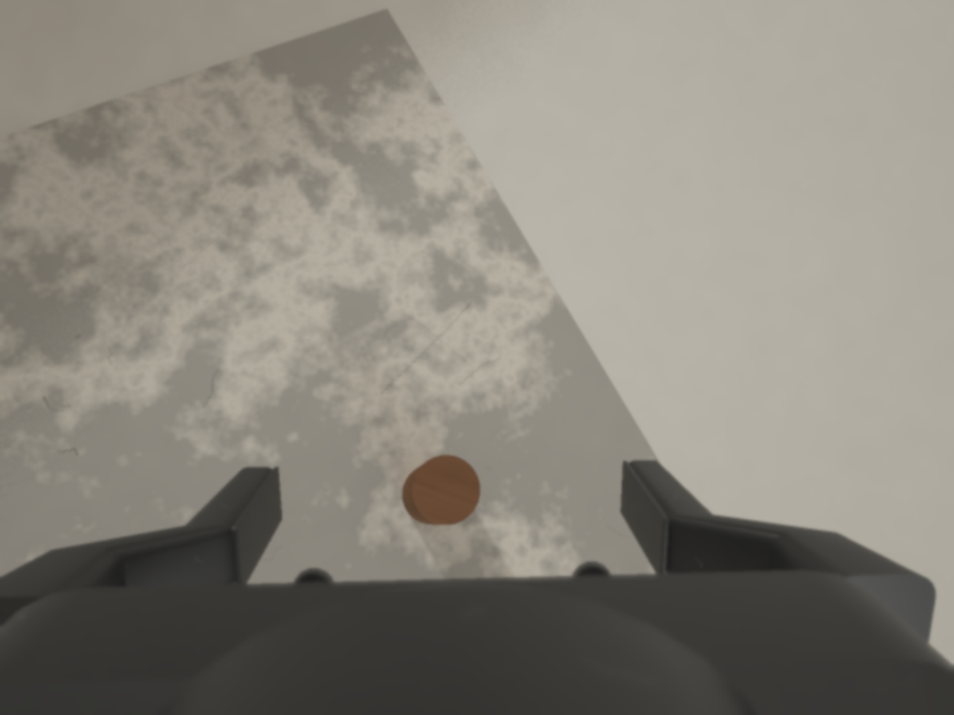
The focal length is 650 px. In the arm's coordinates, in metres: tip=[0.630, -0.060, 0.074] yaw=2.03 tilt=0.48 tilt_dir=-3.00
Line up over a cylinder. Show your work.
Cylinder: pixel (441, 491)
Spot straight below the gripper: (415, 500)
Offset right in the image ≈ 0.008 m
Offset up in the image ≈ 0.003 m
Image right, in the arm's axes = (cos(yaw), sin(yaw)) = (cos(2.03), sin(2.03)) = (-0.443, 0.896)
Image up, in the arm's axes = (-sin(yaw), cos(yaw)) = (-0.896, -0.443)
Move = offset right * image right + offset up * image up = 0.008 * (-0.443, 0.896) + 0.003 * (-0.896, -0.443) = (-0.006, 0.006) m
Goal = tip + move = (0.630, -0.060) + (-0.006, 0.006) = (0.624, -0.054) m
Distance to move = sqrt((-0.006)^2 + 0.006^2) = 0.008 m
Lined up to begin with (within 0.02 m)? 0.008 < 0.02, so yes
